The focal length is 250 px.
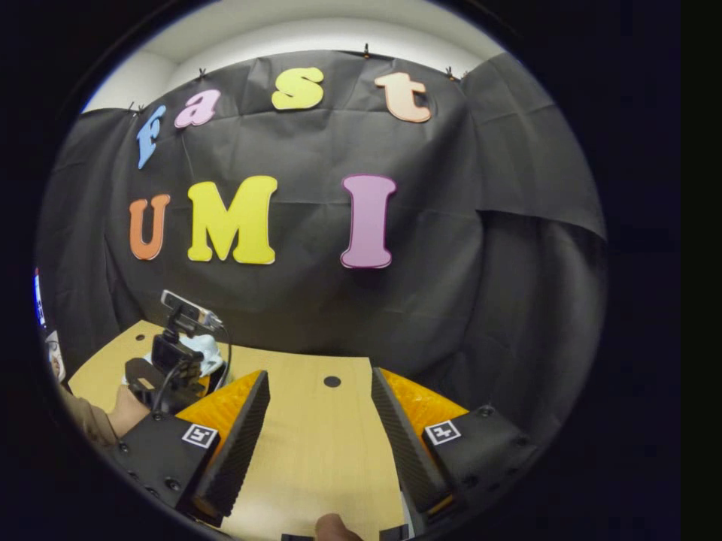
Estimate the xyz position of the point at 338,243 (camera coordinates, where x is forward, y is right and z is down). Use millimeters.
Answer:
(746, -67, -93)

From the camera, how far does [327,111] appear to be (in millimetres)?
664

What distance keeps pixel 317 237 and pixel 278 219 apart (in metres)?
0.14

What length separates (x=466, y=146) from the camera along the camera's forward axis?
75.7 cm

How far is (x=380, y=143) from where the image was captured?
2.304ft

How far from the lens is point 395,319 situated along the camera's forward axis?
0.82 meters

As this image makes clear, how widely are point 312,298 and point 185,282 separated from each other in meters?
0.49

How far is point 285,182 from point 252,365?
690mm

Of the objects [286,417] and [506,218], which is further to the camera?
[506,218]

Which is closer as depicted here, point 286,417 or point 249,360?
point 286,417

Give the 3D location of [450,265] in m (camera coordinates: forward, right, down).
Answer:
(0.811, 0.310, -0.025)

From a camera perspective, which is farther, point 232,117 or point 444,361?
point 444,361

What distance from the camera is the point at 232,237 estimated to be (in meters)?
0.71

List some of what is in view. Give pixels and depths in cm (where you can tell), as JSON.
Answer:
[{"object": "suitcase", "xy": [208, 349]}, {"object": "table", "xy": [320, 450], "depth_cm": 42.7}, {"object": "sleeve", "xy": [86, 421]}]

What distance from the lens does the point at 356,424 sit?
53.3 centimetres

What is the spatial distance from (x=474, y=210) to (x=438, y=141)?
0.29 metres

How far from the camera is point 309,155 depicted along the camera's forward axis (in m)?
0.69

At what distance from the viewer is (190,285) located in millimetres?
747
